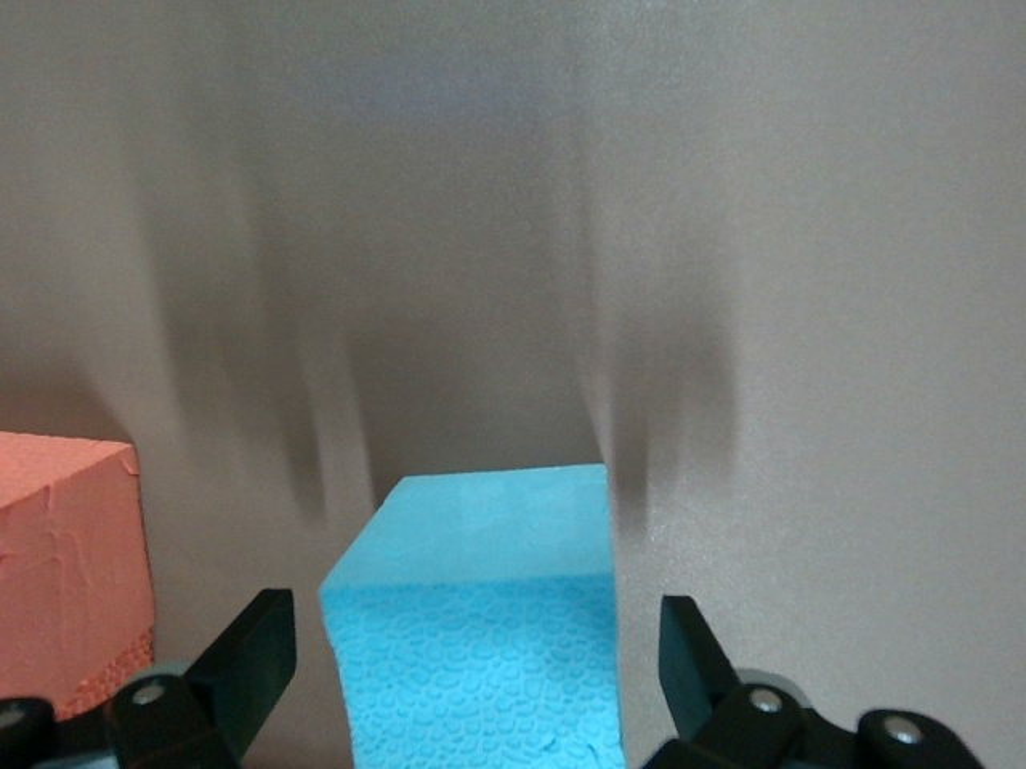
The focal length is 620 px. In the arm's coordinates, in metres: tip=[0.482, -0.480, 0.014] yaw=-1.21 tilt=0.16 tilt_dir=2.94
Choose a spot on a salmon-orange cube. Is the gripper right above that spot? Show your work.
Salmon-orange cube: pixel (64, 561)
Going straight down, the gripper lands at: (479, 626)
Gap right in the picture ~ -0.110 m
Gap up in the picture ~ 0.018 m
Picture right, in the arm's axes = (cos(yaw), sin(yaw)) = (cos(-1.21), sin(-1.21)) = (0.353, -0.936)
Picture up, in the arm's axes = (-sin(yaw), cos(yaw)) = (0.936, 0.353)
Move = gap right * picture right + gap up * picture up = -0.110 * (0.353, -0.936) + 0.018 * (0.936, 0.353) = (-0.022, 0.109) m
New position = tip + move = (0.482, -0.480) + (-0.022, 0.109) = (0.460, -0.371) m
Distance to move = sqrt((-0.022)**2 + 0.109**2) = 0.111 m
Lined up (within 0.02 m)? 0.111 >= 0.02, so no
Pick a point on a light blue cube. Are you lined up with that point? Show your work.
Light blue cube: pixel (475, 624)
Going straight down, the gripper lands at: (479, 626)
Gap right in the picture ~ 0.006 m
Gap up in the picture ~ 0.028 m
Picture right, in the arm's axes = (cos(yaw), sin(yaw)) = (cos(-1.21), sin(-1.21)) = (0.353, -0.936)
Picture up, in the arm's axes = (-sin(yaw), cos(yaw)) = (0.936, 0.353)
Move = gap right * picture right + gap up * picture up = 0.006 * (0.353, -0.936) + 0.028 * (0.936, 0.353) = (0.028, 0.004) m
New position = tip + move = (0.482, -0.480) + (0.028, 0.004) = (0.510, -0.476) m
Distance to move = sqrt(0.028**2 + 0.004**2) = 0.028 m
Lined up (within 0.02 m)? 0.028 >= 0.02, so no
